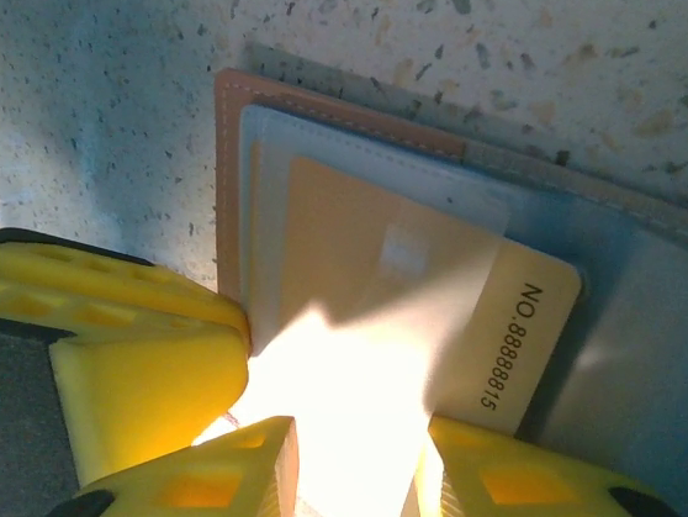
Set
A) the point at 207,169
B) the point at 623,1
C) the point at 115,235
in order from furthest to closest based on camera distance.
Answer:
the point at 115,235 → the point at 207,169 → the point at 623,1

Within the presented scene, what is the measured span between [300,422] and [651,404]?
7.8 cm

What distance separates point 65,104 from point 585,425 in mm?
187

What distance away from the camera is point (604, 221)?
2.52 inches

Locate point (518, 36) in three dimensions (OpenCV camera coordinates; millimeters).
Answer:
(25, -32, 70)

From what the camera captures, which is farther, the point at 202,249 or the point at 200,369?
the point at 202,249

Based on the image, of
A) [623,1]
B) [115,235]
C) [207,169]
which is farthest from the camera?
[115,235]

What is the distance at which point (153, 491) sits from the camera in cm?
6.4

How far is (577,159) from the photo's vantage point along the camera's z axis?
6.9 centimetres

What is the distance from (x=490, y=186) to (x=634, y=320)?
27mm

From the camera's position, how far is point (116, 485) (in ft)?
0.214

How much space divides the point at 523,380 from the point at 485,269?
1.9 centimetres

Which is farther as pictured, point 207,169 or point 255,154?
point 207,169

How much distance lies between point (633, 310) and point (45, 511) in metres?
0.097

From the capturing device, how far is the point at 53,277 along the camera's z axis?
4.35 inches

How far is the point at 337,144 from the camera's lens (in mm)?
88

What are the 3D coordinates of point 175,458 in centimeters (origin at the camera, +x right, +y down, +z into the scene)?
(-2.5, 3.0, 7.2)

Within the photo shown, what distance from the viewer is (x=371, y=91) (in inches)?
3.49

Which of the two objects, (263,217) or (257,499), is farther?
(263,217)

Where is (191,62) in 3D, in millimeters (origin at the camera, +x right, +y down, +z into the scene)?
(-38, -49, 120)

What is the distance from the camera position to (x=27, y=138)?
205mm

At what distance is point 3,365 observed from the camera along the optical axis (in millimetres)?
75

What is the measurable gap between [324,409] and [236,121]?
0.068m
